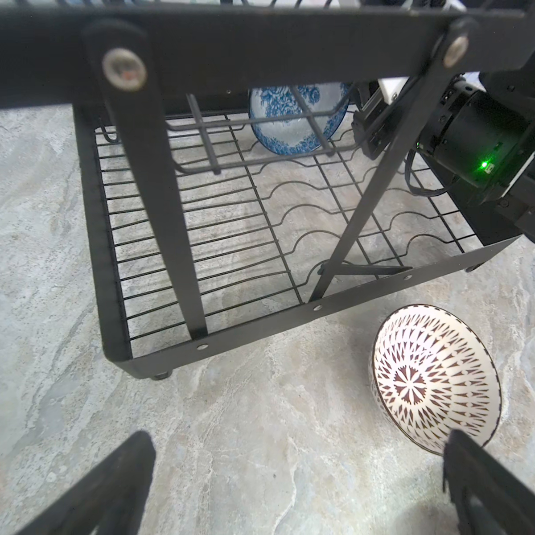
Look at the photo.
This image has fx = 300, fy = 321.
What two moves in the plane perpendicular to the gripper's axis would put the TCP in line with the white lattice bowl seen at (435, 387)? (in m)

0.134 right / 0.133 down

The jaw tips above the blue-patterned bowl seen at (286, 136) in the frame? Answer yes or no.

No.

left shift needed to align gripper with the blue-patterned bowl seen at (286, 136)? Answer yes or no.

Yes.

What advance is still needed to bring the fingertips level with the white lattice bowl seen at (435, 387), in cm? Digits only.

14.9

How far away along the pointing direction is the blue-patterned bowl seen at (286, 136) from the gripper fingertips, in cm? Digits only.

32.6

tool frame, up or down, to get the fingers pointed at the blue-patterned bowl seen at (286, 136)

up

